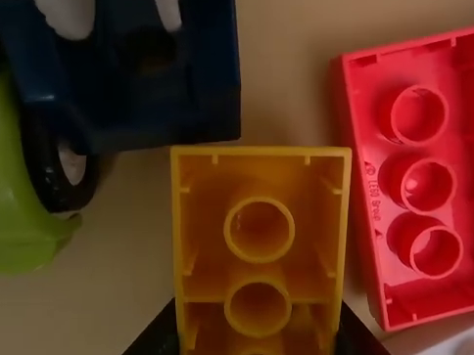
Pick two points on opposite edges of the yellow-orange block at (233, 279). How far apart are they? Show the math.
Real span ≈ 3.2 cm
Edge pixels: (174, 279), (342, 279)
Apparent span = 342 - 174 = 168 px
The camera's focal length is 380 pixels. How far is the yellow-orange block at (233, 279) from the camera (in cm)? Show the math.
Distance from the camera = focal length × real span / apparent span = 380 × 3.2 / 168 = 7.2 cm
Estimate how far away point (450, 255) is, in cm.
9.1
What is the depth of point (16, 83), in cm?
5.5
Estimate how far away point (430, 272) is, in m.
0.09
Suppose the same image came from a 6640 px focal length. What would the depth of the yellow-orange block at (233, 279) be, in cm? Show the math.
Distance from the camera = focal length × real span / apparent span = 6640 × 3.2 / 168 = 126.5 cm
